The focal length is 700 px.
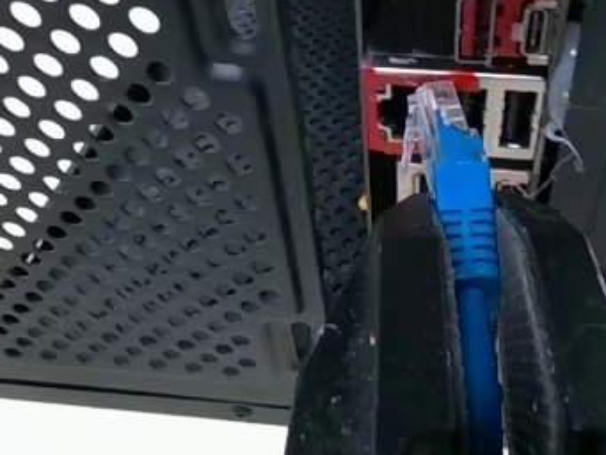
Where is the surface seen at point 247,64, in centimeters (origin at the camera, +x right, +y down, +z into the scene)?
(-0.9, -2.8, 12.2)

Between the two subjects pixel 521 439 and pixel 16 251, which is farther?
pixel 16 251

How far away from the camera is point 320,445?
0.06m

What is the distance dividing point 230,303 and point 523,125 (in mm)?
86

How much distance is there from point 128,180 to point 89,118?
17 mm

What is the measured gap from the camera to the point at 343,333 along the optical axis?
6.9 cm

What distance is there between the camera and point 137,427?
0.23m

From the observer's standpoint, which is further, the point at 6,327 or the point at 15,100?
the point at 6,327

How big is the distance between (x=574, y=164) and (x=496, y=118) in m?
0.02

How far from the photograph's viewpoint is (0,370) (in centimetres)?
21.8

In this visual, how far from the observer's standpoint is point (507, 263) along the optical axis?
0.08 metres

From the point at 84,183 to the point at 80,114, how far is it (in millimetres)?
20

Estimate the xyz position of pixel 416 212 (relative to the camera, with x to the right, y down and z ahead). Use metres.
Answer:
(0.013, -0.002, 0.082)

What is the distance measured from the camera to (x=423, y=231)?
77 millimetres

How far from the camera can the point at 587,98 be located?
11.7 centimetres

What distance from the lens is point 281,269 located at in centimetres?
16.4

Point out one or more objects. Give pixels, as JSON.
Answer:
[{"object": "port", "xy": [395, 107]}, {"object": "blue ethernet cable", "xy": [461, 196]}]

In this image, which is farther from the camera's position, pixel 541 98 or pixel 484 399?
pixel 541 98
